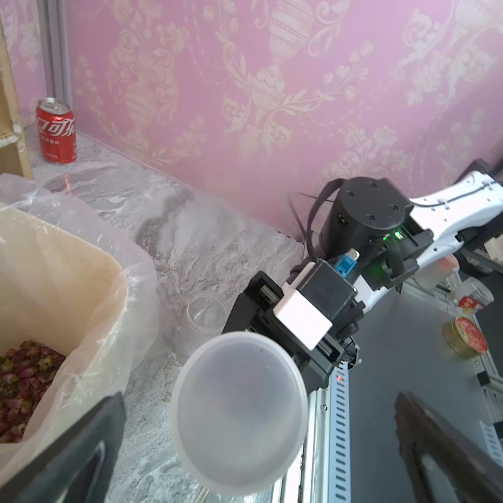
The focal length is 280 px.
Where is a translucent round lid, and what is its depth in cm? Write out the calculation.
Location: (247, 458)
Opposite edges: (170, 413), (307, 413)
Apparent size = 307 - 170 = 137 px
Real size ≈ 5.5 cm
Distance = focal length × real size / apparent size = 280 × 5.5 / 137 = 11.2 cm
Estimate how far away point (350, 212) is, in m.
0.234
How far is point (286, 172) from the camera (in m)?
0.740
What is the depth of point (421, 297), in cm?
83.4
